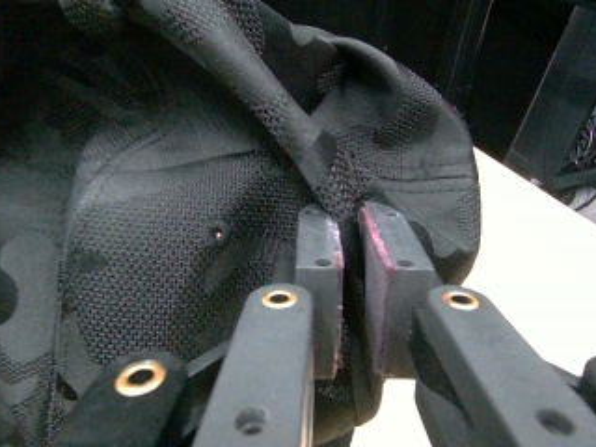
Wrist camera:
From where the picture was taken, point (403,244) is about 87 millimeters away.
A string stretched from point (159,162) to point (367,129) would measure 81 millimeters.
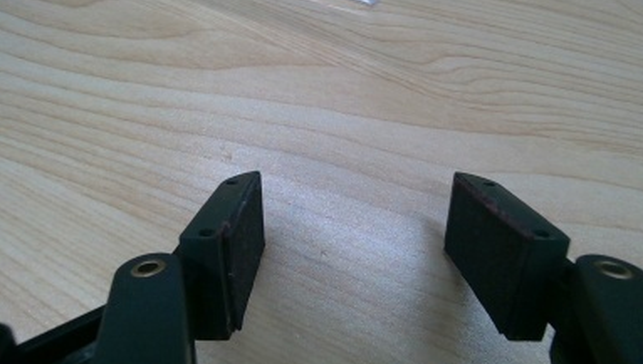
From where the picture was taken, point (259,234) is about 100 millimeters away.
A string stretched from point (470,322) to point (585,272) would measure 48 millimeters.
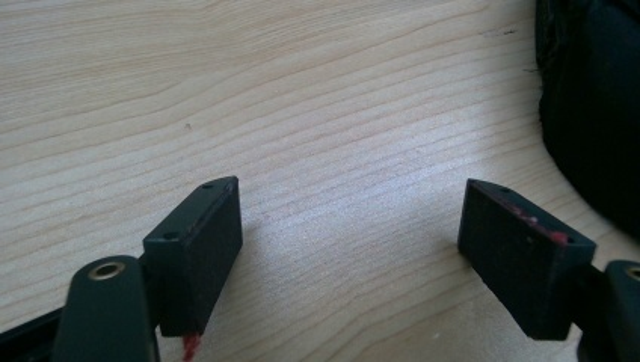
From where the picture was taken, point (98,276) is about 65 millimeters away.
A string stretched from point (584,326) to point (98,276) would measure 109 millimeters.
